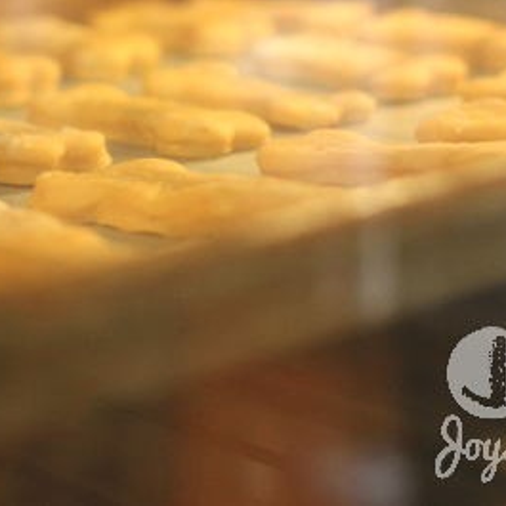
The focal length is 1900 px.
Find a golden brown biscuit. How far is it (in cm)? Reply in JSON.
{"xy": [167, 197], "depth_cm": 42.6}
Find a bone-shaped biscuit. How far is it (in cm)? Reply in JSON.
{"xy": [384, 157], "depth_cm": 45.9}
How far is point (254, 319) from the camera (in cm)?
33.0
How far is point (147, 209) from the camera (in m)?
0.427
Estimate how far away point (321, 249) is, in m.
0.336
